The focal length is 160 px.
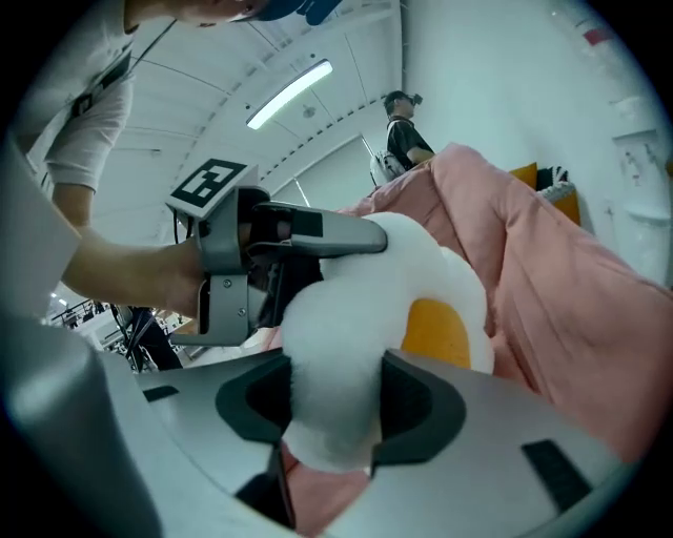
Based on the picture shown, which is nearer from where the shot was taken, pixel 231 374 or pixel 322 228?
pixel 231 374

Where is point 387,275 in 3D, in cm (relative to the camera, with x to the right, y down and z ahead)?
(3.2, 0.2, 10.2)

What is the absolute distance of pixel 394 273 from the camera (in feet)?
0.339

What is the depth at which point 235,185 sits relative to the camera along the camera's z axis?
8.8 cm

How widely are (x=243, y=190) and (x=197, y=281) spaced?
6.9cm

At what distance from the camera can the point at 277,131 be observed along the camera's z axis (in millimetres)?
2103

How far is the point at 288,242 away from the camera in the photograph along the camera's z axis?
0.096 m

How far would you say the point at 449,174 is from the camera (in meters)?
0.325

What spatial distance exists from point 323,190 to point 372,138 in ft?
5.003

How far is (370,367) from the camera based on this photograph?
0.239ft

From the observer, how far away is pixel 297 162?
3110 mm

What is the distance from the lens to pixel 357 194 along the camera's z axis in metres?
3.146

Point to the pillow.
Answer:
(346,336)

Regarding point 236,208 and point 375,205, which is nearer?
point 236,208

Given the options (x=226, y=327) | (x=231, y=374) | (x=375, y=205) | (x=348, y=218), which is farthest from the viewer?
(x=375, y=205)

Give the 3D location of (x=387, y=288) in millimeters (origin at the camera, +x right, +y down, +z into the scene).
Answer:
(31, 10, 99)

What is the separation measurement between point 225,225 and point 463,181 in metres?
0.456

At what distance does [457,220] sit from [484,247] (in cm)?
9.9
